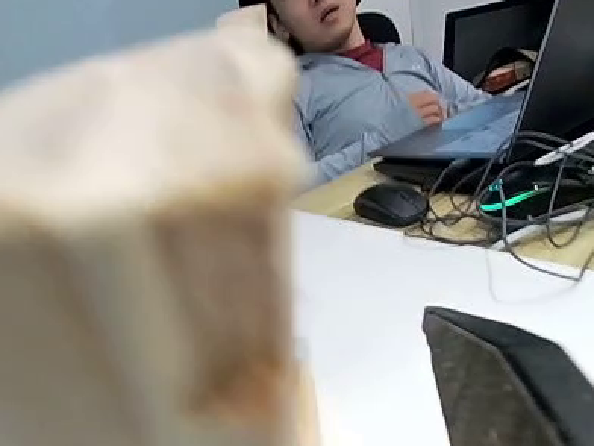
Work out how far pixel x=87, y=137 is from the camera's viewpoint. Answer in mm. around 69 millimeters
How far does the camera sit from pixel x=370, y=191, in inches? around 24.4 inches
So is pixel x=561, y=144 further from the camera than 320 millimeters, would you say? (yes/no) yes
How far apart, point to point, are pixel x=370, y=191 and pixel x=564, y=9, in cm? around 26.8 centimeters
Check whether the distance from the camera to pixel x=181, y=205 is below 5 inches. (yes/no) yes
